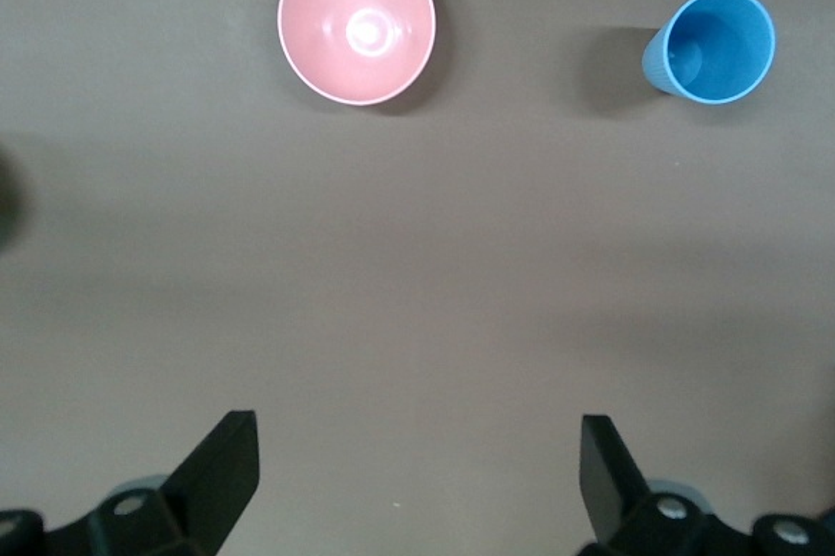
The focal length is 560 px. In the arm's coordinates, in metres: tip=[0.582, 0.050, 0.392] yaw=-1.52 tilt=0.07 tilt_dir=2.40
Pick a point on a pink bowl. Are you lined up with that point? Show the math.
Pink bowl: pixel (358, 12)
Spot straight below the gripper: (466, 220)
Error right in the picture ≈ -0.097 m
Error up in the picture ≈ 0.196 m
Picture right, in the arm's axes = (cos(yaw), sin(yaw)) = (cos(-1.52), sin(-1.52)) = (0.051, -0.999)
Picture up, in the arm's axes = (-sin(yaw), cos(yaw)) = (0.999, 0.051)
Move = error right × picture right + error up × picture up = -0.097 × (0.051, -0.999) + 0.196 × (0.999, 0.051) = (0.191, 0.107) m
Target = tip + move = (0.582, 0.050) + (0.191, 0.107) = (0.773, 0.157) m
Length of the move = √(0.191² + 0.107²) = 0.219 m
Lined up (within 0.02 m)? 0.219 ≥ 0.02, so no
